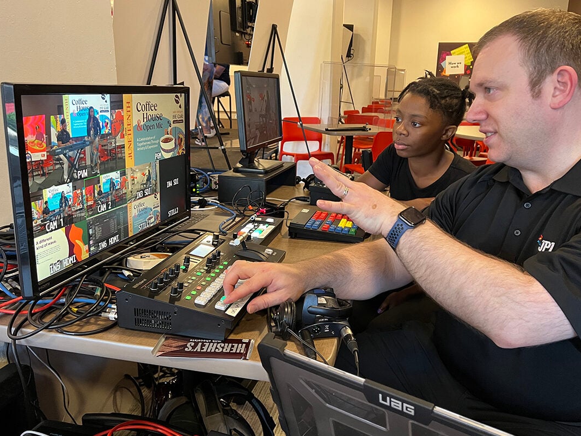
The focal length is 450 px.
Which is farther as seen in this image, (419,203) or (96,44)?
(419,203)

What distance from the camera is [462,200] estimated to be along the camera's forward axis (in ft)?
4.22

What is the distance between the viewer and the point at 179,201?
1295 mm

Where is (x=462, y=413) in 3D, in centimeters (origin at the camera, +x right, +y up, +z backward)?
(41, -47, -106)

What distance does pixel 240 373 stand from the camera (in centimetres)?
80

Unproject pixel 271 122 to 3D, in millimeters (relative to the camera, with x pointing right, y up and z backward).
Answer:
(-83, 430, -2019)

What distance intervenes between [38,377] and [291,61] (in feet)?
16.1

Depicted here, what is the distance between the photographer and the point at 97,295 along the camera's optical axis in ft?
3.20

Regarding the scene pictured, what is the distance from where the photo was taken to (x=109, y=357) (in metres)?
0.84

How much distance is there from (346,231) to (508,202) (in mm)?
486

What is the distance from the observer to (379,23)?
8.62m

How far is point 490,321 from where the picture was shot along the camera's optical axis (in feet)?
2.76

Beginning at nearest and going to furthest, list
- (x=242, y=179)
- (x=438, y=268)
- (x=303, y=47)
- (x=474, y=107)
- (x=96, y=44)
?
(x=438, y=268) → (x=474, y=107) → (x=96, y=44) → (x=242, y=179) → (x=303, y=47)

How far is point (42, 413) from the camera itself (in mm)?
1164

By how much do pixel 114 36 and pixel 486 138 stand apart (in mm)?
1498

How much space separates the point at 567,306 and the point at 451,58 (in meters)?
7.32

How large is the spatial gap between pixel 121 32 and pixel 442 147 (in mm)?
1476

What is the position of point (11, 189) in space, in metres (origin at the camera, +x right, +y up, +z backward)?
(-0.48, 0.05, -0.77)

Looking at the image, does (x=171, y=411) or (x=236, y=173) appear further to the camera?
(x=236, y=173)

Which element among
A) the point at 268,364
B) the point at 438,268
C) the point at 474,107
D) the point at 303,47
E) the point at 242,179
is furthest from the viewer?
the point at 303,47

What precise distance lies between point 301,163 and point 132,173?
166 inches

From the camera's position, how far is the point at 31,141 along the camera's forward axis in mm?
797

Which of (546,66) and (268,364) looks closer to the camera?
(268,364)
